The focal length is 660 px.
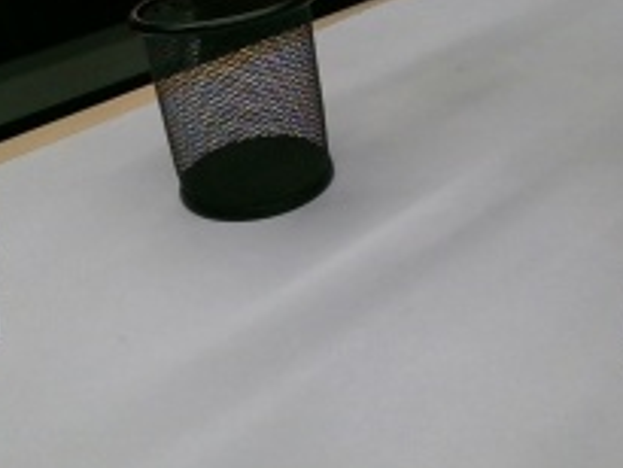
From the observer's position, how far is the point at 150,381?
0.239 meters

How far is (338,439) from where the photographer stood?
20.9cm

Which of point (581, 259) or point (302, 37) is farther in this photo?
point (302, 37)

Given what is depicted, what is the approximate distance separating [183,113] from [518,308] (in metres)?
0.169

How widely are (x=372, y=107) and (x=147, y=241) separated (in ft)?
0.591

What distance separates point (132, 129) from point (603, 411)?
0.346m

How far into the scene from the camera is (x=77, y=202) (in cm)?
36.6

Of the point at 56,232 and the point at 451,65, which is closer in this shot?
the point at 56,232

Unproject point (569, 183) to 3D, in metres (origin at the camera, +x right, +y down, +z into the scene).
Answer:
(0.121, -0.024, 0.320)

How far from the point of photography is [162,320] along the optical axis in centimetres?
26.9

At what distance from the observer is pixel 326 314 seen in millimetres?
260

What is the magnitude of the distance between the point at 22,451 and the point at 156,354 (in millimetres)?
57

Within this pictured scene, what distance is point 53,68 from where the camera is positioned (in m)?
1.698

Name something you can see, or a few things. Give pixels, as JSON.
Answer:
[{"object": "mesh cup", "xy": [235, 98]}]

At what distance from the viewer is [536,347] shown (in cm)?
23.4

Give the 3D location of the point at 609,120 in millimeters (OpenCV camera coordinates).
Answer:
(163, -63, 372)

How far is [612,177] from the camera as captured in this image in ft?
1.053

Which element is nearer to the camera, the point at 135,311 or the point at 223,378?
the point at 223,378
